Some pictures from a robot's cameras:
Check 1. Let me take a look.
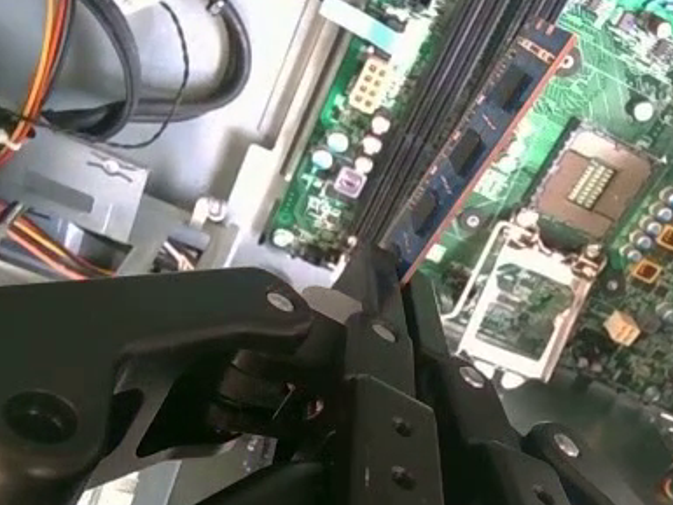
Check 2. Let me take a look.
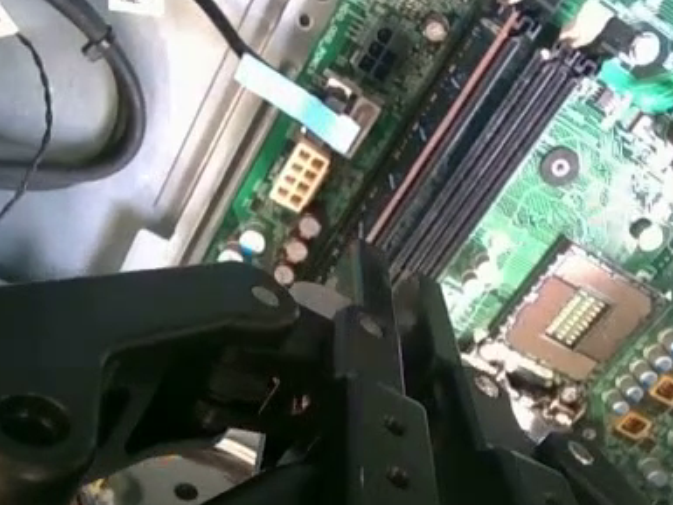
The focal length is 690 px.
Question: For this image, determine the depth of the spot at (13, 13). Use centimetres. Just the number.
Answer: 20.4

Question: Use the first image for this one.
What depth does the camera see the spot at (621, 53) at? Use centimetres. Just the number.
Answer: 27.4

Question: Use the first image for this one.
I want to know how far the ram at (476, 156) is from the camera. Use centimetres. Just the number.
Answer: 14.3

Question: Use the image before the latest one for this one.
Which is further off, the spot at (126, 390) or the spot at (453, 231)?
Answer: spot at (453, 231)

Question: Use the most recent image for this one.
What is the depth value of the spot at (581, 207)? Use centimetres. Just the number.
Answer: 21.4

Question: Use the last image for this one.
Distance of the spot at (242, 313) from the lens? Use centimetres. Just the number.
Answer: 10.2

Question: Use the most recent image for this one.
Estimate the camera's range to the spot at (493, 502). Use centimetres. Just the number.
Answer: 8.7

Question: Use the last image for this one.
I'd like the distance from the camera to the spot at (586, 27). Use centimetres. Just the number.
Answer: 17.6

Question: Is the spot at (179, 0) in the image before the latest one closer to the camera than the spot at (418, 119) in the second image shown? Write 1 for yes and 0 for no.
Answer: 0

